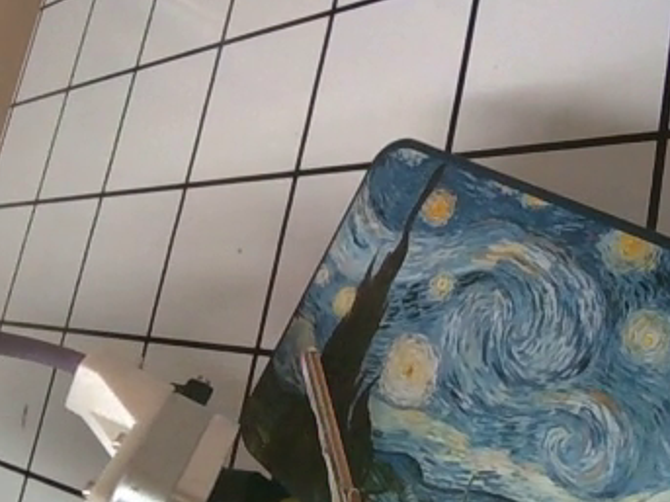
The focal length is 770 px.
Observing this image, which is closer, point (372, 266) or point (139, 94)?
point (372, 266)

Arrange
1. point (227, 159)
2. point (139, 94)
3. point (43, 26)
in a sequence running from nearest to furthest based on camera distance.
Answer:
point (227, 159) → point (139, 94) → point (43, 26)

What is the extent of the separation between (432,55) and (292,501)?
0.23 metres

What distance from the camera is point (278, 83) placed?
1.526ft

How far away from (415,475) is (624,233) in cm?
9.3

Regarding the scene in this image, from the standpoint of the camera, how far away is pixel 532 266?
22.5 cm

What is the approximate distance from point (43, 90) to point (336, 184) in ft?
1.30

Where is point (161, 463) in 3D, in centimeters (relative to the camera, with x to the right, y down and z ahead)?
(-4.6, 5.7, 20.4)

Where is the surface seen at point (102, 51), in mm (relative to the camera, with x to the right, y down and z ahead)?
(-187, -160, 636)

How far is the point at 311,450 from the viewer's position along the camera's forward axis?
0.900ft

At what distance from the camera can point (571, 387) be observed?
0.672ft

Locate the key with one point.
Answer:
(333, 444)

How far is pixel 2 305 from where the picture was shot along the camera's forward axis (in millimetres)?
615

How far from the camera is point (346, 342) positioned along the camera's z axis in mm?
264

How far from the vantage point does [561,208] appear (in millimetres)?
225

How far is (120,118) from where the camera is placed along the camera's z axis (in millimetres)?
582

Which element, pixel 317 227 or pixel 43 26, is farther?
pixel 43 26

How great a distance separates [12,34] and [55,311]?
367mm
